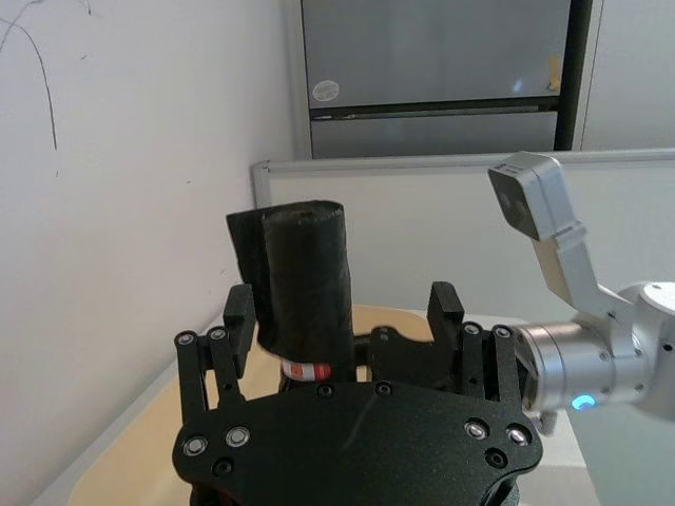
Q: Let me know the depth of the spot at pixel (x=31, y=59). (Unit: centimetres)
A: 34.4
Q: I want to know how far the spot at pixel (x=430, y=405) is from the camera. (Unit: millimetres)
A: 115
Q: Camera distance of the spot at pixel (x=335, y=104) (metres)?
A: 1.098
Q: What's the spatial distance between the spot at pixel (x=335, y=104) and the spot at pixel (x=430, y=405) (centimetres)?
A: 107.7
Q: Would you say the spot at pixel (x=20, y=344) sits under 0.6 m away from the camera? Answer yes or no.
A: Yes.
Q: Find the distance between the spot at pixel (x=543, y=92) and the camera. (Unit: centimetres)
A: 101.6
